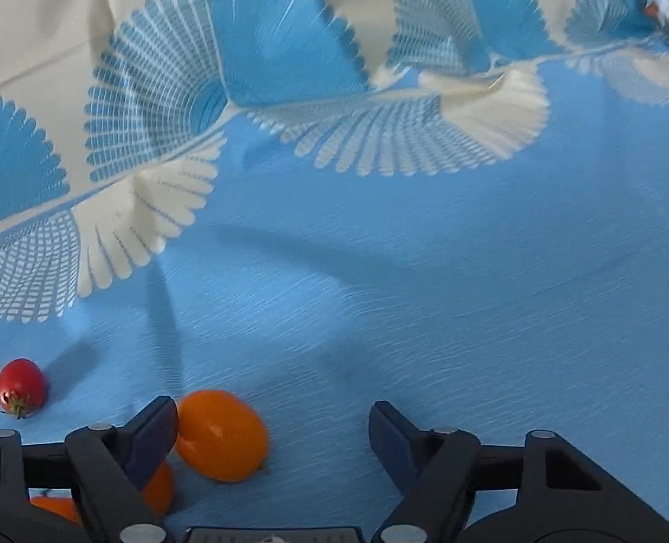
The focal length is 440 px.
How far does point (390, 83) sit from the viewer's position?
36.5 centimetres

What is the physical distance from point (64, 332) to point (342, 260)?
0.17 metres

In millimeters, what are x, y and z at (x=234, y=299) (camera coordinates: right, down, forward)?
(-50, 14, 221)

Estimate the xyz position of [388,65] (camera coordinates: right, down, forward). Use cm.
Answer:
(5.4, -18.8, 37.3)

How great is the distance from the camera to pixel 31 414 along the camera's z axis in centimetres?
18.4

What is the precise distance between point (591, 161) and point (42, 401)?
371 mm

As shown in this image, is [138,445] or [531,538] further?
[138,445]

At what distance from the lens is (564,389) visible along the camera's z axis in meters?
0.16

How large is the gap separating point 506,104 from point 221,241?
0.25m

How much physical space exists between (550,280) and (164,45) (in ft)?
1.11

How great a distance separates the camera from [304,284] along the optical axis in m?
0.22

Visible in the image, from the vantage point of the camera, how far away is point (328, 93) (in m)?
0.36

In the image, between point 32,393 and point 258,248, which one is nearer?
point 32,393

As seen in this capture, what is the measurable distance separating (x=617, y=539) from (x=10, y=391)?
246 mm

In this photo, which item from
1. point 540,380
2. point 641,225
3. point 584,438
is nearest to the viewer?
point 584,438

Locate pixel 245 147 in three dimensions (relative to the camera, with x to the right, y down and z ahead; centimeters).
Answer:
(-6.1, -8.9, 30.3)

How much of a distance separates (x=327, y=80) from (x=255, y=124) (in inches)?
3.40

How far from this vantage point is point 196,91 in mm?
347

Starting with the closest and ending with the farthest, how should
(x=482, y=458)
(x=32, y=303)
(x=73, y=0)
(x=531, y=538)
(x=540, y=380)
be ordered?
1. (x=531, y=538)
2. (x=482, y=458)
3. (x=540, y=380)
4. (x=32, y=303)
5. (x=73, y=0)

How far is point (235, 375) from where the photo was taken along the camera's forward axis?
0.622ft

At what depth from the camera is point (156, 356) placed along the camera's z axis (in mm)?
202

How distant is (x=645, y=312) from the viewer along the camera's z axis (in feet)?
0.59

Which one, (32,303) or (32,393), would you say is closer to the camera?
(32,393)
